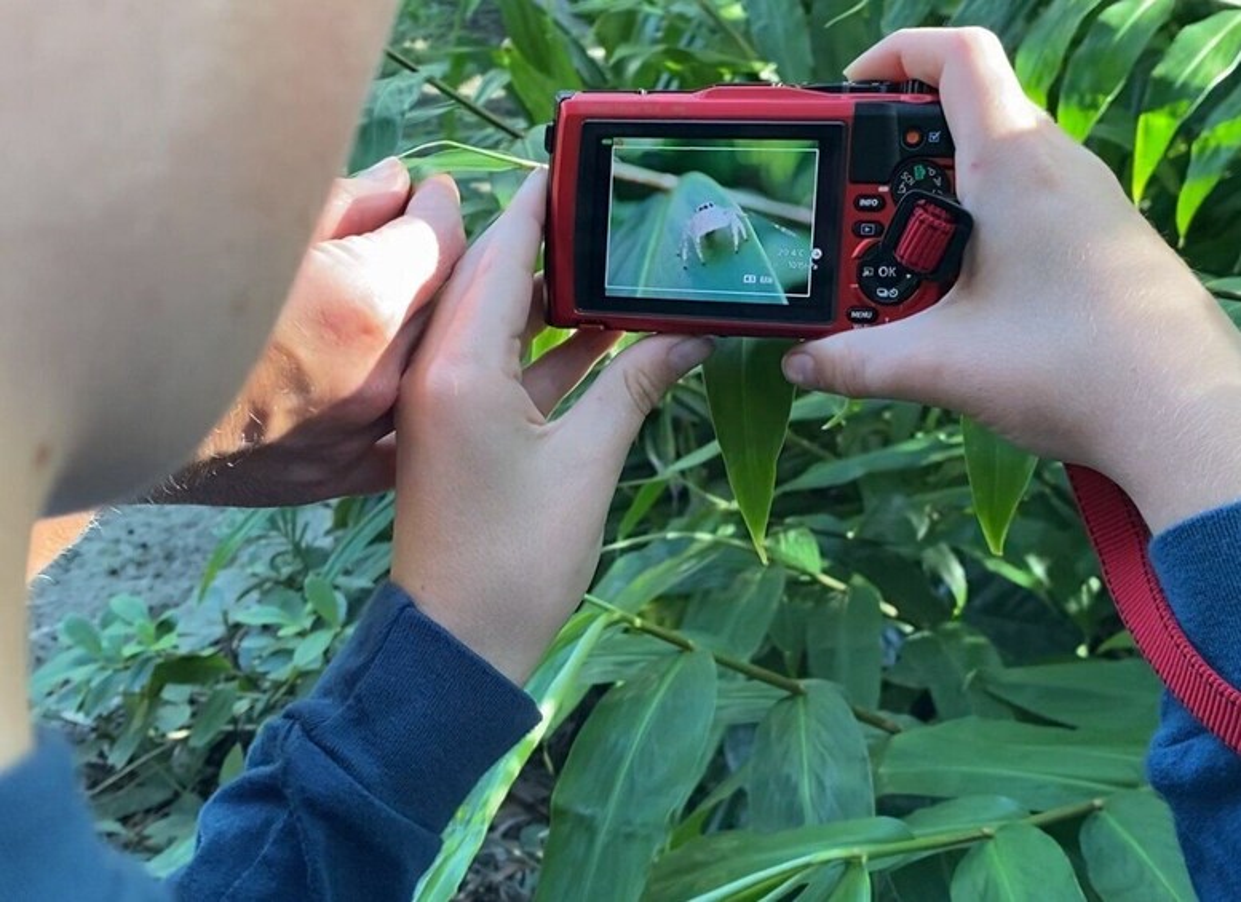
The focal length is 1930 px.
Input: distance from camera to the shaded leaf seen at (1011,762)?
1. 1.588 metres
2. 1.043 metres
3. 0.450 metres
4. 0.685 metres
Output: 4.
Input: 0.28 metres — is the red digital camera closer than that to the camera?
1. Yes
2. No
Output: 2.
Input: Is the spot at pixel (665,229) nearer to the camera than the spot at pixel (856,567), or the other way round?
1. the spot at pixel (665,229)
2. the spot at pixel (856,567)
Output: 1.
Input: From the camera, how far is the spot at pixel (893,316)?
1. 0.910 metres
2. 0.552 metres
Output: 2.
